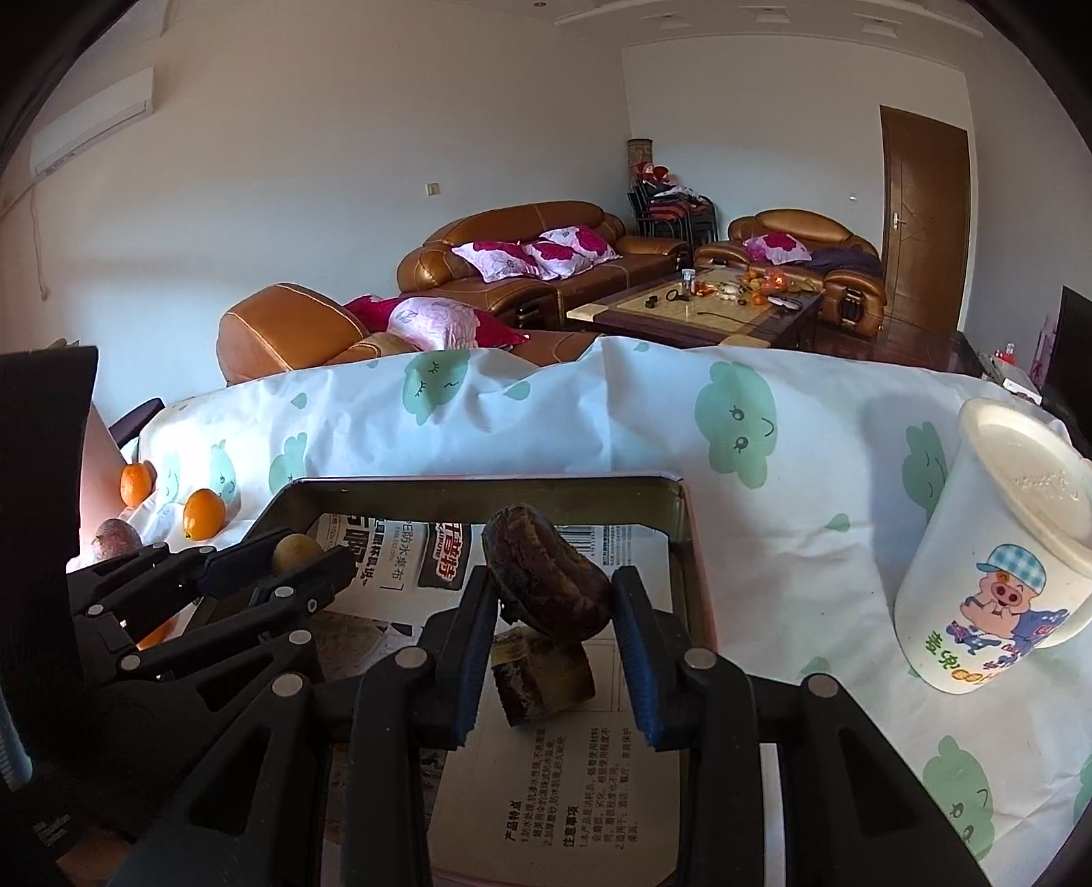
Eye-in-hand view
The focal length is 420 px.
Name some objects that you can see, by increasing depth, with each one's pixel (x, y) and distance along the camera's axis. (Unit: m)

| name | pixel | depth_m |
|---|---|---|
| brown food chunk | [543, 582] | 0.101 |
| brown food chunk | [536, 675] | 0.118 |
| metal baking tray | [661, 503] | 0.176 |
| small orange fruit | [204, 512] | 0.225 |
| brown leather sofa | [281, 327] | 1.001 |
| pink and white pillow | [429, 323] | 1.223 |
| wooden coffee table | [645, 312] | 1.494 |
| pink and white pillow | [495, 260] | 2.127 |
| brown leather sofa | [432, 268] | 2.186 |
| brown leather sofa | [855, 301] | 2.201 |
| pink and white pillow | [555, 260] | 2.367 |
| pink and white pillow | [776, 248] | 2.565 |
| pink and white pillow | [583, 239] | 2.653 |

